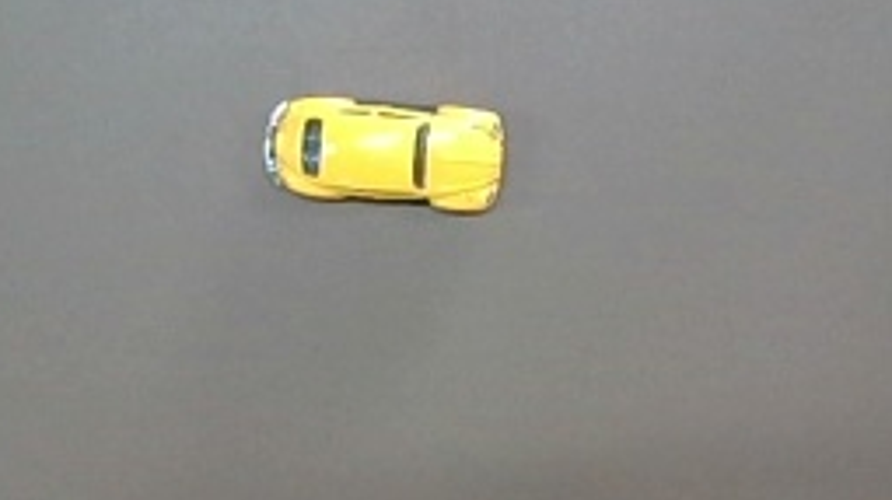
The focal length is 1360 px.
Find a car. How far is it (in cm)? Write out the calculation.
Location: (383, 152)
Opposite edges: (267, 142), (504, 164)
Size in the image = √((504 - 267)² + (164 - 142)²) = 238 px
Actual size ≈ 11.0 cm
Distance = focal length × actual size / size in the image = 1360 × 11.0 / 238 = 62.9 cm
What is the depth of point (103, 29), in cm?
62.6
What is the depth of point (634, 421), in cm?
66.9
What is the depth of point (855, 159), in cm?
64.6
